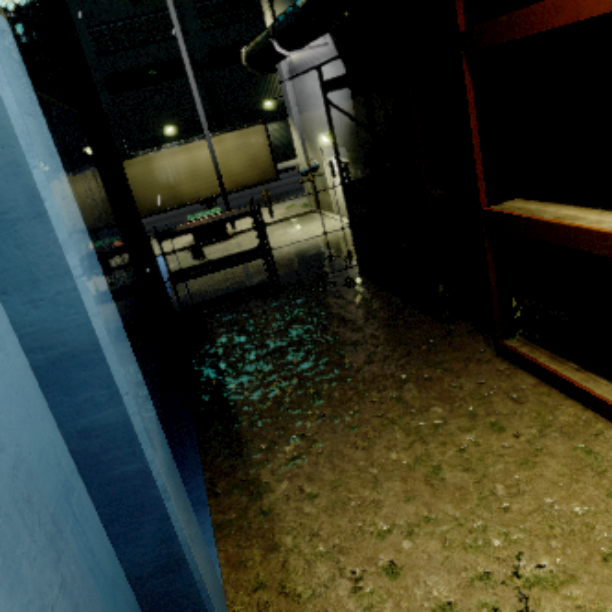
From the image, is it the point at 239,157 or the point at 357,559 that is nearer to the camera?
the point at 357,559

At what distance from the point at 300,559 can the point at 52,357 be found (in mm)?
3420

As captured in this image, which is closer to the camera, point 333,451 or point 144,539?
point 144,539

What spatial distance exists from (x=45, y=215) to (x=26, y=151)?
1.19ft

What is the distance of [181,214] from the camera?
1415 inches

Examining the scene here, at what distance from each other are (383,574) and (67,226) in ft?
13.4

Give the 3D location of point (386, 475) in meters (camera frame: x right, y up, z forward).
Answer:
(0.94, -1.99, 6.75)

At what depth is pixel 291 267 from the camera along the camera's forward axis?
16931 mm

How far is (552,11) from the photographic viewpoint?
232 inches

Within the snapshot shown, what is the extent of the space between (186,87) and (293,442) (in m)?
43.7

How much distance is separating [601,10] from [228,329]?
30.7 feet

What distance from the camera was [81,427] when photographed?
12.6ft

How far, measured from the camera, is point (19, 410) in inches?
126

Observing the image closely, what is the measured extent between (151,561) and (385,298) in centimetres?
901

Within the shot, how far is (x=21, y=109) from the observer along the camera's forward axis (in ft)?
11.3

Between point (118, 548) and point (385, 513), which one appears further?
point (385, 513)

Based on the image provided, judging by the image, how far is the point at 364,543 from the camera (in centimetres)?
577

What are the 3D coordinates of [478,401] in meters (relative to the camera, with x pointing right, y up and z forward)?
(2.30, -1.30, 7.80)

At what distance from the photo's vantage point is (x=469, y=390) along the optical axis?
26.7ft

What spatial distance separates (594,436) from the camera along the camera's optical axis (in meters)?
6.54

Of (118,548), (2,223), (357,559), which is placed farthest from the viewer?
(357,559)

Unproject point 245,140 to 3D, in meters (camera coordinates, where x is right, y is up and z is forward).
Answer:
(-2.85, 7.58, 27.97)

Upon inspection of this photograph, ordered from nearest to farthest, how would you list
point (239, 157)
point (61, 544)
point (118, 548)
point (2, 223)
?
point (61, 544), point (2, 223), point (118, 548), point (239, 157)
